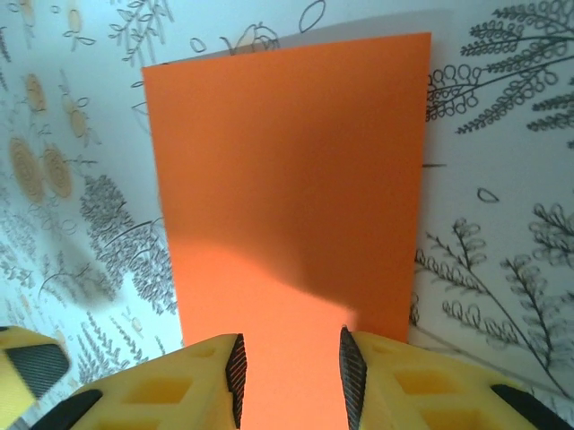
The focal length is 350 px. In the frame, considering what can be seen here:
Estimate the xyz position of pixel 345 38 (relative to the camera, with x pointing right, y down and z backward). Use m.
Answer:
(0.013, -0.040, -0.079)

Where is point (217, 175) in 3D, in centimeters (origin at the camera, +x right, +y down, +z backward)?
(-2.4, -1.3, -11.5)

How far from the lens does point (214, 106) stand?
10.7 cm

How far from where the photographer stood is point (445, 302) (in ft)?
0.275

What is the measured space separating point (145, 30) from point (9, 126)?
0.474 ft

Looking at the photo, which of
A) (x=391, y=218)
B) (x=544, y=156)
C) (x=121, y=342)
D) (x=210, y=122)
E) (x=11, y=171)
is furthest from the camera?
(x=11, y=171)

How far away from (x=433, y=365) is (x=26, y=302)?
1.075ft

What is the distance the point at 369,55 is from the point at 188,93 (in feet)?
0.199

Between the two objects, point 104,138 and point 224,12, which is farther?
point 104,138

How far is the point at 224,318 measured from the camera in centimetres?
13.5

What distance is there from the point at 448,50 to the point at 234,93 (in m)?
0.058

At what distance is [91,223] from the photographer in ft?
0.580

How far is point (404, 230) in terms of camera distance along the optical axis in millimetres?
84

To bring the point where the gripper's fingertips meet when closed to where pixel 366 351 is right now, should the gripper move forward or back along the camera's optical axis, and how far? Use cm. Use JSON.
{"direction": "back", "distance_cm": 1.7}

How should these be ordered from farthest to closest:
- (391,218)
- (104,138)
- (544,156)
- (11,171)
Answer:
(11,171) > (104,138) > (391,218) > (544,156)

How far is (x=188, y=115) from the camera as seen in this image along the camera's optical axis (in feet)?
0.375

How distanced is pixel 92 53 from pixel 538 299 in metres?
0.165

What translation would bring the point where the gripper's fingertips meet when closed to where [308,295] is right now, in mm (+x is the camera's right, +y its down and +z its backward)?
(4, -11, -14)

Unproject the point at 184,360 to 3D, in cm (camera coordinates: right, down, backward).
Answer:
(-2.2, 3.1, -7.3)

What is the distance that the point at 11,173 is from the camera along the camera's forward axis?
22.1cm

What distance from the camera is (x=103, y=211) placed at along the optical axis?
0.547 feet

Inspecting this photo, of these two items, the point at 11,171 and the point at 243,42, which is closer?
the point at 243,42

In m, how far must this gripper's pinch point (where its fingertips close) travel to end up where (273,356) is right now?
0.035

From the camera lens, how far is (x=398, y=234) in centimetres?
8.5

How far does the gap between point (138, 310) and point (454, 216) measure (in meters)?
0.157

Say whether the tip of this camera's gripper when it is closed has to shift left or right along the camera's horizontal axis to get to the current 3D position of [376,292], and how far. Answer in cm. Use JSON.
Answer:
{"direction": "right", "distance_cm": 2.2}

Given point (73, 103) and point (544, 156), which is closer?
point (544, 156)
